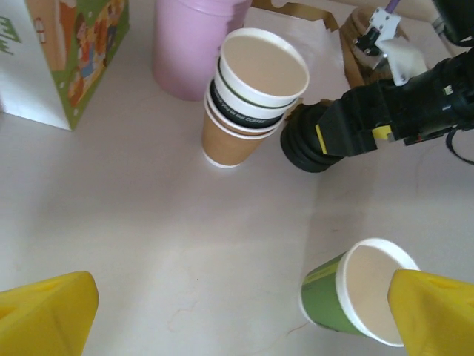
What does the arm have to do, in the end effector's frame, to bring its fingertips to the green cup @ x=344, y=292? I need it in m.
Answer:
right by 0.085 m; down by 0.114 m; forward by 0.103 m
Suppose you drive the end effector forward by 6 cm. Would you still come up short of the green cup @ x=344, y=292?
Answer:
yes
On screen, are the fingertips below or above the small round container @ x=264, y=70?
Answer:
below
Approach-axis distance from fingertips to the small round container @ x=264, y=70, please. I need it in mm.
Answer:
212 mm
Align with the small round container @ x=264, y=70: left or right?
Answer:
right
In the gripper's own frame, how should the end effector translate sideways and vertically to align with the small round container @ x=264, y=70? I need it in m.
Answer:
right by 0.021 m; up by 0.046 m
